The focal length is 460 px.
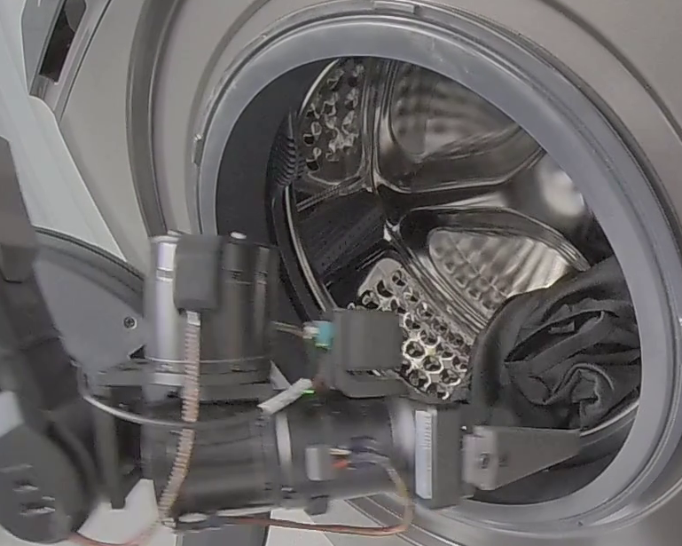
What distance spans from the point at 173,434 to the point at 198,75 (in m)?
0.190

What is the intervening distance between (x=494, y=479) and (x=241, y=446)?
0.119 metres

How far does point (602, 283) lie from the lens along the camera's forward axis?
0.342 m

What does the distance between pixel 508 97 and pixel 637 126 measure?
0.146 feet

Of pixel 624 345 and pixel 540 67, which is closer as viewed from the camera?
pixel 540 67

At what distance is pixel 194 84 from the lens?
279 mm

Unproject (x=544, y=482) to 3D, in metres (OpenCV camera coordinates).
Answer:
(0.130, 0.137, 0.262)

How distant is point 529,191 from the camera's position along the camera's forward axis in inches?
18.04

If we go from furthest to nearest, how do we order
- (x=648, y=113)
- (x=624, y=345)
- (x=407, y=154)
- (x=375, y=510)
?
(x=407, y=154), (x=375, y=510), (x=624, y=345), (x=648, y=113)

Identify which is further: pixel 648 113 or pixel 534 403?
pixel 534 403

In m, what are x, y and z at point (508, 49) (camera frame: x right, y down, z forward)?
(0.050, -0.078, 0.149)

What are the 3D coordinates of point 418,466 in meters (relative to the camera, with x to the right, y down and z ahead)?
(0.032, 0.087, 0.197)

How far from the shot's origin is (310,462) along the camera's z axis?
0.205 m

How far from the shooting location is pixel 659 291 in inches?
5.43

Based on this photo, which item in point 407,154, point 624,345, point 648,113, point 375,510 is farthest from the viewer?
point 407,154

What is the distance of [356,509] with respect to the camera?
1.334 feet

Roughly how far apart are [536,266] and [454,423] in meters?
0.350

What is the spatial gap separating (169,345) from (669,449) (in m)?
0.231

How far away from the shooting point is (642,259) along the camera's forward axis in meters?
0.139

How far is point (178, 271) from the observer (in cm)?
21.2

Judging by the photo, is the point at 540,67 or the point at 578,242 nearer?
the point at 540,67

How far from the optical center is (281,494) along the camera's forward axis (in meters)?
0.207

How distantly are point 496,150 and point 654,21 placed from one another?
0.371 meters
